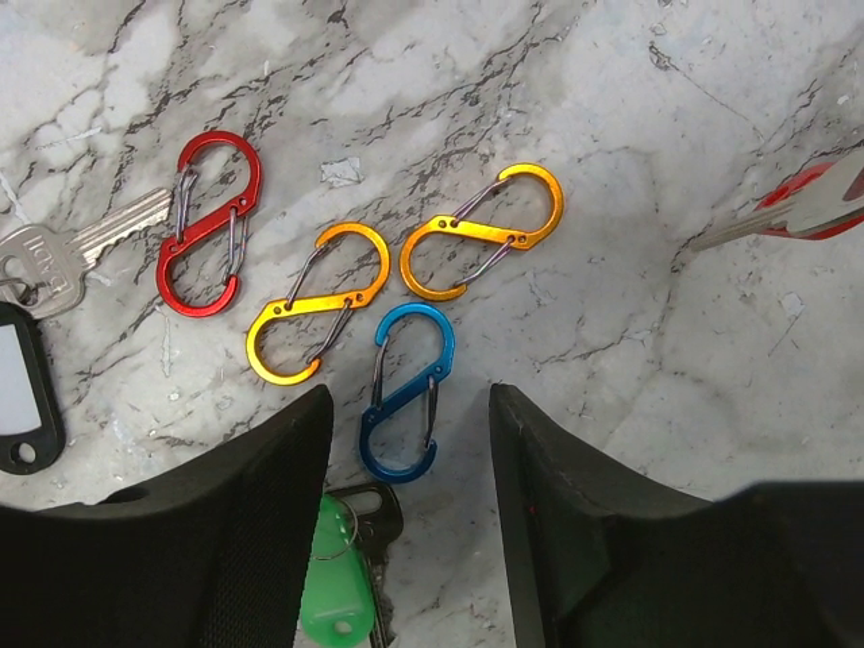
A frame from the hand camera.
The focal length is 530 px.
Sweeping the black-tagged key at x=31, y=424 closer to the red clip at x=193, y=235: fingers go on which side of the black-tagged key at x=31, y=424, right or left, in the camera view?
Left.
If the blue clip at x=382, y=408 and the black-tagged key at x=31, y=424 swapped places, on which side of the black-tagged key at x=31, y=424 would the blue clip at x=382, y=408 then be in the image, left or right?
Left.
